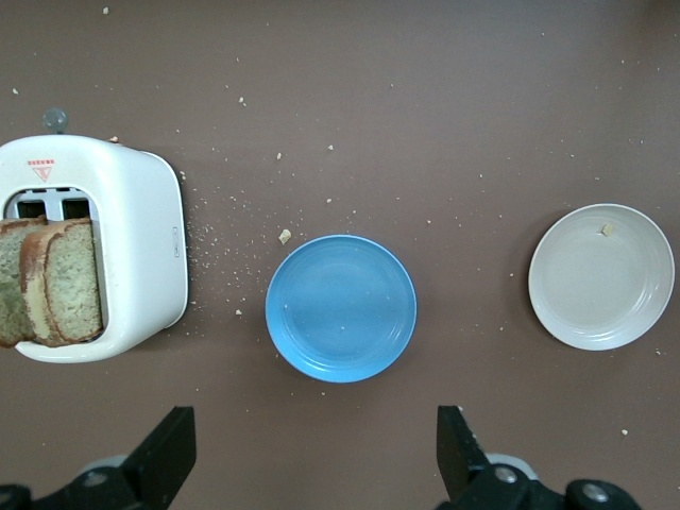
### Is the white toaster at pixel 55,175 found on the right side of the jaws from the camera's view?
No

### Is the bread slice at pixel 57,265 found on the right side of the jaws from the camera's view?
No

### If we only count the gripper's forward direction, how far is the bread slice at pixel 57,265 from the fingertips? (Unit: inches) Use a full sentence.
The approach-axis offset between the TCP and the bread slice at pixel 57,265 is 7.1 inches.

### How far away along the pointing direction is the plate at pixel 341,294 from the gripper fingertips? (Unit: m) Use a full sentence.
The forward offset of the plate at pixel 341,294 from the gripper's fingertips along the gripper's axis is 0.391 meters.

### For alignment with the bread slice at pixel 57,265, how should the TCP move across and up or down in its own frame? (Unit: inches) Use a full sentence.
It's 9.0 inches to the left and 1.7 inches up in the gripper's frame.

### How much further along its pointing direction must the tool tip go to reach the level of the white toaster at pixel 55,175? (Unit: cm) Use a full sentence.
The fingertips would come level with the white toaster at pixel 55,175 after a forward move of 22.7 centimeters.

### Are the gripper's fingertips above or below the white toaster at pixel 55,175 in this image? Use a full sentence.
The gripper's fingertips appear below the white toaster at pixel 55,175 in the image.

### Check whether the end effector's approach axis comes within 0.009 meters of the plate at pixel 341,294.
No

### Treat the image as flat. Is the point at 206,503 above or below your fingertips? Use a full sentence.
In the image, the point at 206,503 is below the fingertips.

